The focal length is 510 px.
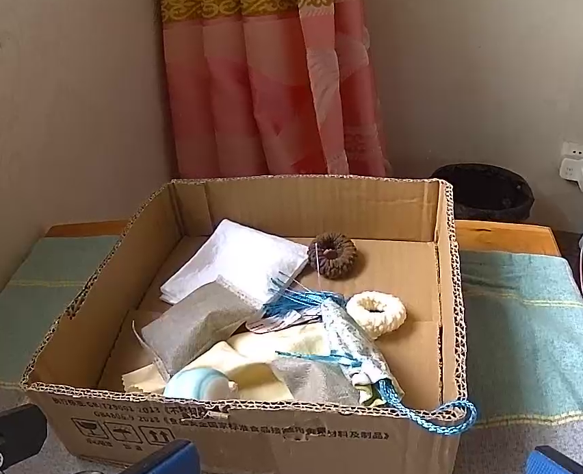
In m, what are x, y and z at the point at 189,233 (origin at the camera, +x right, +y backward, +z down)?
(-0.098, -0.482, -0.005)

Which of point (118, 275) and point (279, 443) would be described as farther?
point (118, 275)

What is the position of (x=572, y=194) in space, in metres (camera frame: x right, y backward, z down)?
(0.736, -1.212, -0.139)

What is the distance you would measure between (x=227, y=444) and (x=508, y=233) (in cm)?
34.6

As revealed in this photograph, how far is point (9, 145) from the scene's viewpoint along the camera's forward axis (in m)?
0.496

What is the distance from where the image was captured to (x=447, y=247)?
0.338 meters

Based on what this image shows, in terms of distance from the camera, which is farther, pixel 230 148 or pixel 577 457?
pixel 230 148

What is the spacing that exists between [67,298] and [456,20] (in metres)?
1.005

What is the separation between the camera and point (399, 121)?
121.7 cm

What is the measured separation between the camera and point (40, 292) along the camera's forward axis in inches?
18.08

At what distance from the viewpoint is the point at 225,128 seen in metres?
0.858

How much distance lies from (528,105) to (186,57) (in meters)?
0.808

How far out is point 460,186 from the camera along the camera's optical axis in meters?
1.207

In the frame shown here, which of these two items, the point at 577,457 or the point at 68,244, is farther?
the point at 68,244

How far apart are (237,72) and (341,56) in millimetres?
207

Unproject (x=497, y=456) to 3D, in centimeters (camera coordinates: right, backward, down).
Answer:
(12.4, -27.1, 13.1)

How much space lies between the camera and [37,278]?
0.479m

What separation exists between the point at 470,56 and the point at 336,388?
104.3 centimetres

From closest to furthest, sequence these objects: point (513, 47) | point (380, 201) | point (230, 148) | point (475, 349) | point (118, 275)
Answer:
point (475, 349)
point (118, 275)
point (380, 201)
point (230, 148)
point (513, 47)

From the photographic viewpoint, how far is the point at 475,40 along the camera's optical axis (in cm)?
107.4

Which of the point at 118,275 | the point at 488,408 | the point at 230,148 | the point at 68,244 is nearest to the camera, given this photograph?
the point at 488,408

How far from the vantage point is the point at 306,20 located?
77.6cm

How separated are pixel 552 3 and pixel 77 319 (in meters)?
1.148
